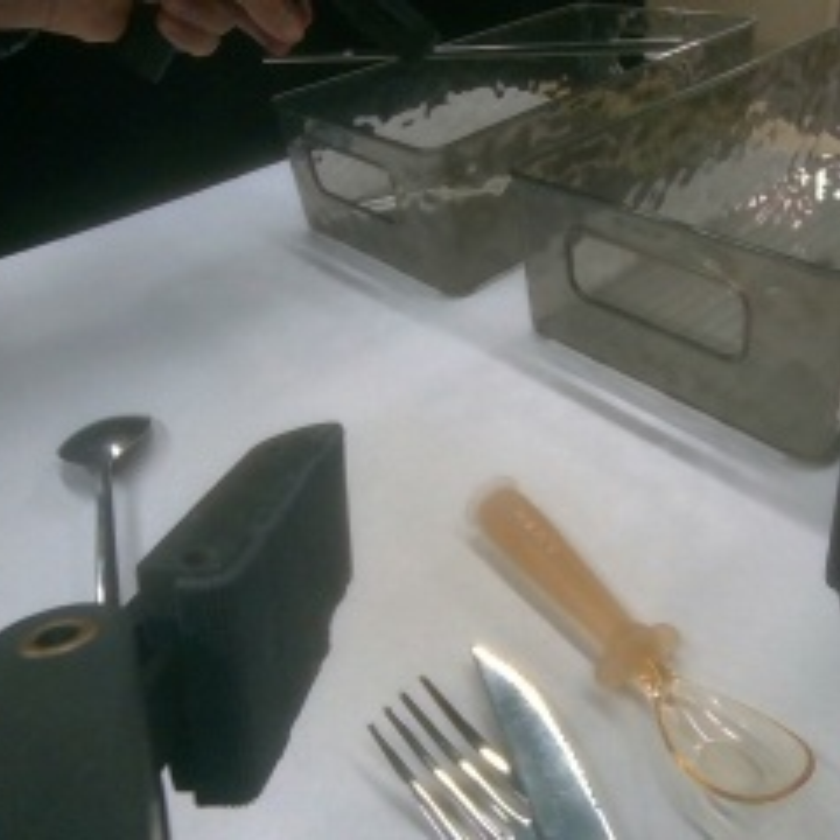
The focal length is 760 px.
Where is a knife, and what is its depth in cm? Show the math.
Position in the image: (568, 796)
Edge pixels: (511, 756), (562, 733)
Span in the image = √((562 - 511)² + (756 - 733)²) = 56 px
Actual span ≈ 1.4 cm
Depth = focal length × actual span / span in the image = 760 × 1.4 / 56 = 19.0 cm
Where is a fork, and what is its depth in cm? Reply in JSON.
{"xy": [463, 785], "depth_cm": 19.0}
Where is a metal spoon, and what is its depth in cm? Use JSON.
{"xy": [106, 439], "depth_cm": 31.8}
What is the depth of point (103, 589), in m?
0.25
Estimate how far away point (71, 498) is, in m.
0.29
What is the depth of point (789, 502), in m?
0.25
